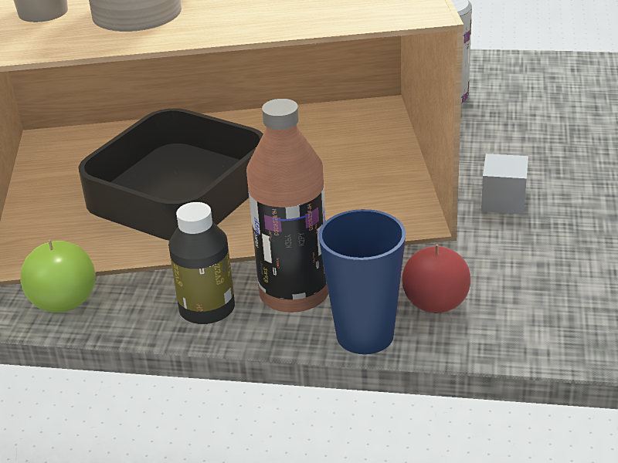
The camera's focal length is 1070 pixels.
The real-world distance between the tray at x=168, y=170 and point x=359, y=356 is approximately 37 cm.
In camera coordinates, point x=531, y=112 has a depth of 126 cm.
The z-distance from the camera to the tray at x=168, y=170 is 118 cm.
